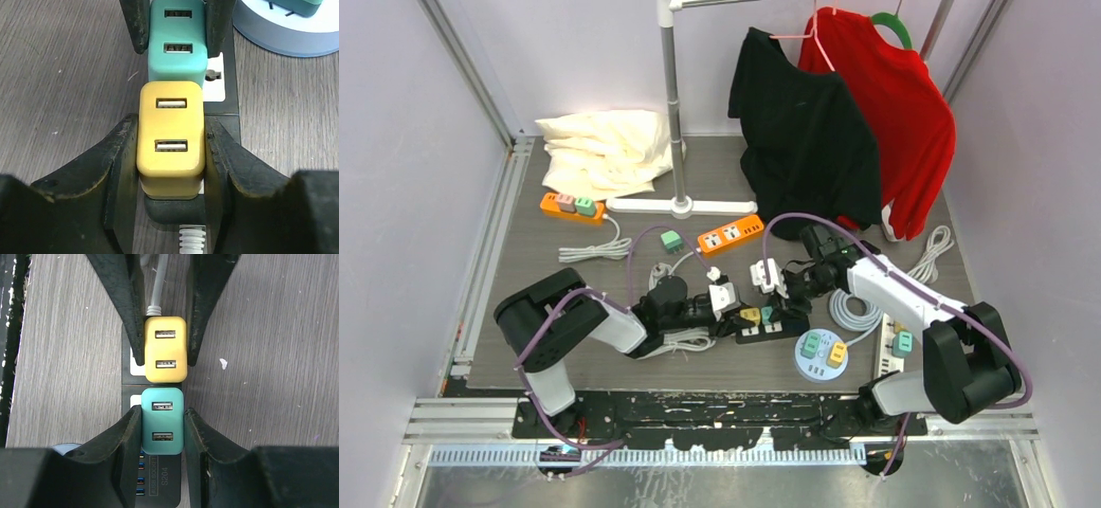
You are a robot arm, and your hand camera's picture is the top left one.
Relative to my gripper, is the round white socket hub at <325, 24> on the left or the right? right
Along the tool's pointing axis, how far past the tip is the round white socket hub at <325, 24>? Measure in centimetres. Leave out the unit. 8.1
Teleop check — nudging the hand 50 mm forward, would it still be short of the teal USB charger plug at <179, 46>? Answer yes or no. No
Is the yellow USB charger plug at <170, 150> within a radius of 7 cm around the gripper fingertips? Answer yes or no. Yes
